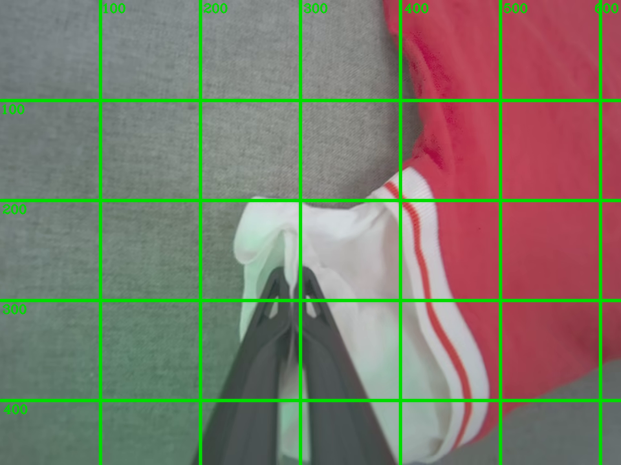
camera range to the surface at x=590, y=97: 18.6 cm
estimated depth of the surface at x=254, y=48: 11.8 cm
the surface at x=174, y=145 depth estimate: 10.6 cm
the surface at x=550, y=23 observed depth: 18.0 cm
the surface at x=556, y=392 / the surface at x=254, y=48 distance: 22.4 cm
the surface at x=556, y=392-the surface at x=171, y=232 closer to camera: the surface at x=171, y=232
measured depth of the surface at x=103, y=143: 9.9 cm
